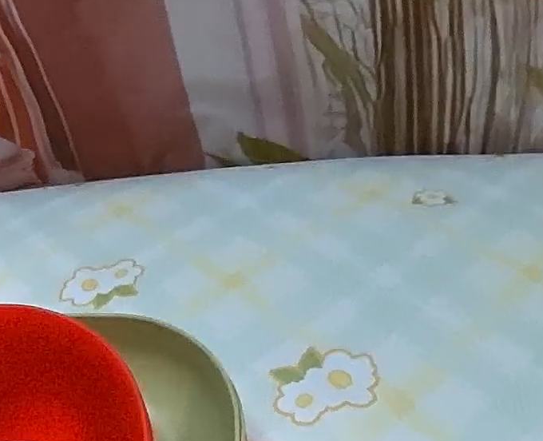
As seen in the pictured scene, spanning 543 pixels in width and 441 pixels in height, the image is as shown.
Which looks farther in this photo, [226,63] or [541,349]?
[226,63]

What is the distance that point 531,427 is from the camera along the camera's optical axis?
8.39 inches

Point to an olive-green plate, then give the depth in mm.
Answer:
(196, 414), 189 mm

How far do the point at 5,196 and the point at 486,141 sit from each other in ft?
1.198

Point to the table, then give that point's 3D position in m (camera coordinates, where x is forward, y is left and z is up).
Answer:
(492, 302), at (0.271, -0.107, -0.033)

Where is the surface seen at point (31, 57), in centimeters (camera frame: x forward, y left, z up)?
(43.6, 17.9, 13.7)

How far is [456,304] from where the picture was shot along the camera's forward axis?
272 millimetres

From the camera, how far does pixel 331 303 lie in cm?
28.1

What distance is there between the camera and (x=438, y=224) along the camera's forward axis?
1.059 ft

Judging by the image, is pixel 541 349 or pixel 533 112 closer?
pixel 541 349

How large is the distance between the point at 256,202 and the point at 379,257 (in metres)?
0.090

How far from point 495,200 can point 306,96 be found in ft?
0.547

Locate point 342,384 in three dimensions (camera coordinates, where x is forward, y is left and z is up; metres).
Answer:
(0.240, -0.031, -0.066)

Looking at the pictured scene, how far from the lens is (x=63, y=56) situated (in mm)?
436

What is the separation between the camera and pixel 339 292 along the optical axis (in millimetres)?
286

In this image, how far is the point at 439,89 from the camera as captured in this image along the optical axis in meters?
0.424

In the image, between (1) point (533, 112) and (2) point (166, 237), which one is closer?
(2) point (166, 237)

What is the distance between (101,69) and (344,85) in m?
0.183

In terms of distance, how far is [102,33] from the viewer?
424mm
